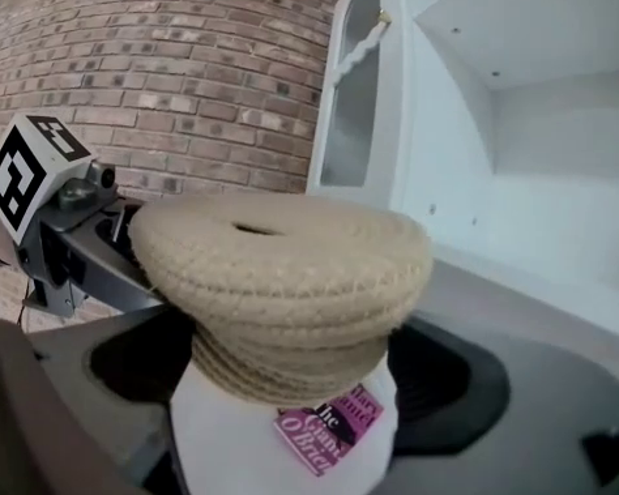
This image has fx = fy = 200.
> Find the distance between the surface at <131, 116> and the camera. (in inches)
about 13.7 inches
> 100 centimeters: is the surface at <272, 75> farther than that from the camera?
no
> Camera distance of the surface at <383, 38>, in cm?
about 18.9 centimeters
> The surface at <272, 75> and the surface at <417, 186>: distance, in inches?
about 21.8 inches
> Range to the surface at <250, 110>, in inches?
about 18.3 inches
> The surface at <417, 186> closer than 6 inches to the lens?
no
